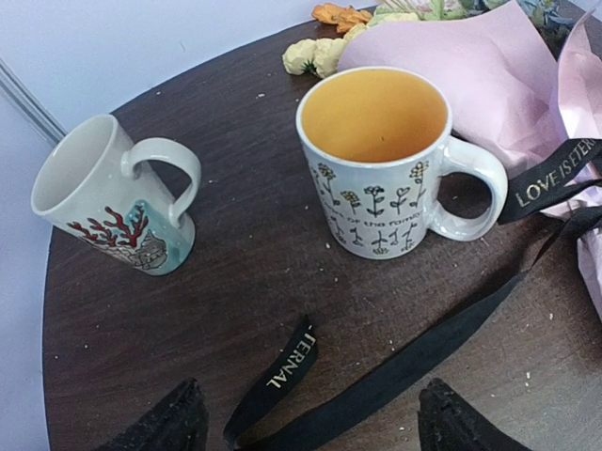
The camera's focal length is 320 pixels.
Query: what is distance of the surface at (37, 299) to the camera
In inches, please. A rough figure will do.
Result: About 12 in.
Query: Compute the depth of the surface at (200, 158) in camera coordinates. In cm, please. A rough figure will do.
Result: That's 35 cm.
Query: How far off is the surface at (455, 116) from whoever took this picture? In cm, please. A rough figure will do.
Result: It's roughly 22 cm from the lens.
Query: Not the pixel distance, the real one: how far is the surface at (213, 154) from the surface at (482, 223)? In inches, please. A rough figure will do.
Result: Around 11 in.
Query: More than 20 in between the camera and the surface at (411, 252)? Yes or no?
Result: No.
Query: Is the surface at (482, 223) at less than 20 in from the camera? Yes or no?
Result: Yes.
